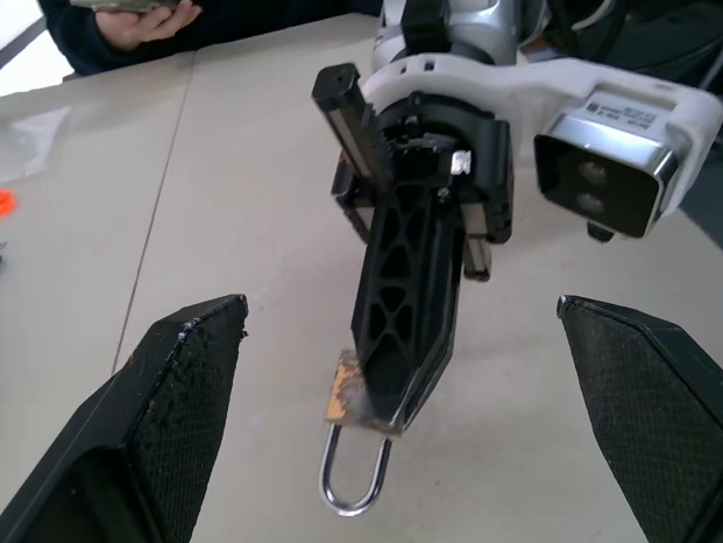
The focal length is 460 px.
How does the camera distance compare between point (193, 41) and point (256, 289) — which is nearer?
point (256, 289)

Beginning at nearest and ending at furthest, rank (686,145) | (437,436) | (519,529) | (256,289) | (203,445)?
(203,445) → (686,145) → (519,529) → (437,436) → (256,289)

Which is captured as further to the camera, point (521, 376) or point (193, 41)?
point (193, 41)

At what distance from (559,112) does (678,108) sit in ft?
0.100

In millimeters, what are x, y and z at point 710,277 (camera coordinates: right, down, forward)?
(199, 4, 258)

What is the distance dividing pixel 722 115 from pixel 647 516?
0.115m

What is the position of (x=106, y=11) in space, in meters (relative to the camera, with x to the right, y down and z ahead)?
(-0.294, -0.301, 0.524)

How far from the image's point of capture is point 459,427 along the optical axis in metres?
0.224

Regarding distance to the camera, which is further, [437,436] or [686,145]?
[437,436]

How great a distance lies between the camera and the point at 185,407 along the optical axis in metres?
0.070

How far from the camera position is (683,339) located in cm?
7.0

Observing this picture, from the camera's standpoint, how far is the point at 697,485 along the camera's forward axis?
60mm

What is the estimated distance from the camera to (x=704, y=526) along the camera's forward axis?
6.1 cm

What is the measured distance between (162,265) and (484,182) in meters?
0.275

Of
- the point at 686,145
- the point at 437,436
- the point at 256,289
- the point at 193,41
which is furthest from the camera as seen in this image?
the point at 193,41

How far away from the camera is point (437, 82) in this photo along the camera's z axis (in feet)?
0.482

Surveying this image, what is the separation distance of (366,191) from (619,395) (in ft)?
0.317

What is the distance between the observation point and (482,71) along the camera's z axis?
146 mm

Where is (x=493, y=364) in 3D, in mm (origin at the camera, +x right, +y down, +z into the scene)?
(70, 49, 244)

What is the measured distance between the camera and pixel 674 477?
0.065m

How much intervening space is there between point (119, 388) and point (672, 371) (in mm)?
79

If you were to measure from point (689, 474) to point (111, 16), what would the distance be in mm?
684

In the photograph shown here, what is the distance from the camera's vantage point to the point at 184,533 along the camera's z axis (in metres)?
0.069
